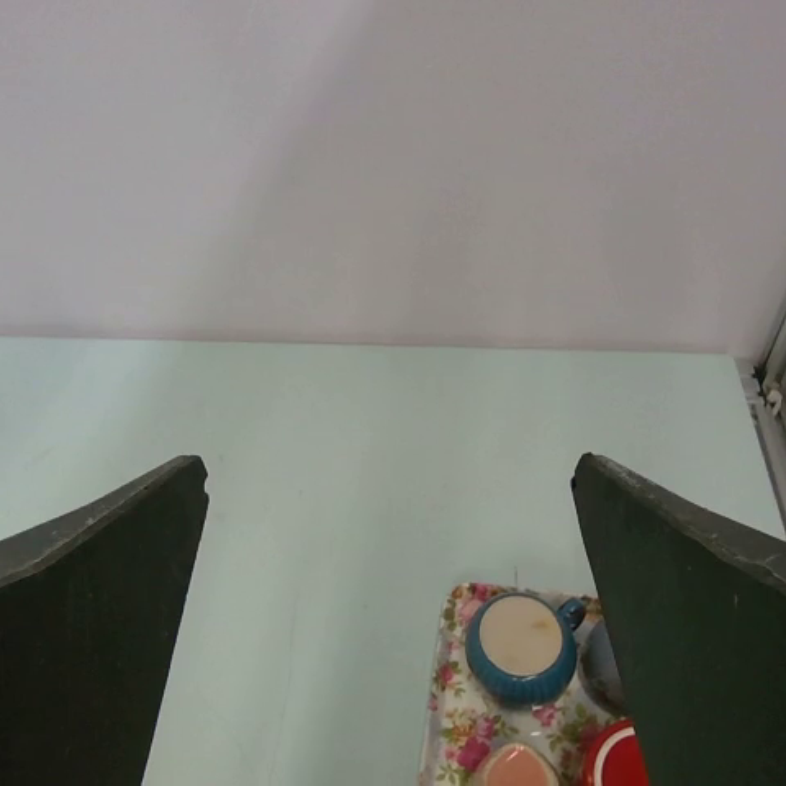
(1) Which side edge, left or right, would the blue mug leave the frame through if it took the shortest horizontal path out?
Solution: Right.
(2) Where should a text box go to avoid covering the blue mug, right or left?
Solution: Left.
